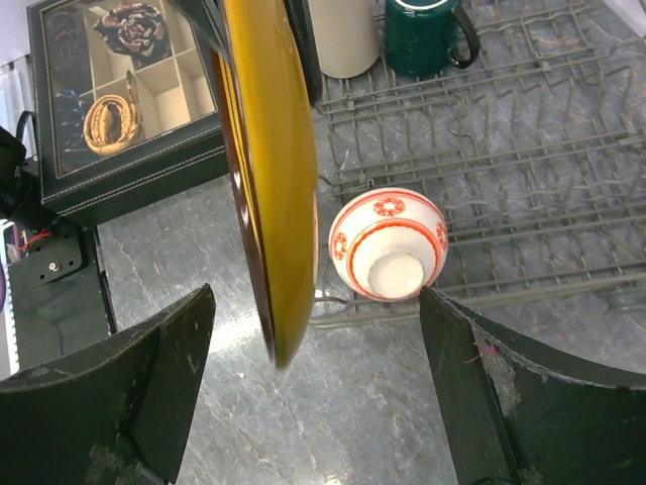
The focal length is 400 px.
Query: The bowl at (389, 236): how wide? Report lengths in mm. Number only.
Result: 106
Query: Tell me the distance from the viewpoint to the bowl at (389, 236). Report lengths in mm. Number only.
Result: 330
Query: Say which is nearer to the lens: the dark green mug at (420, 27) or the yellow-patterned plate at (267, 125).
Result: yellow-patterned plate
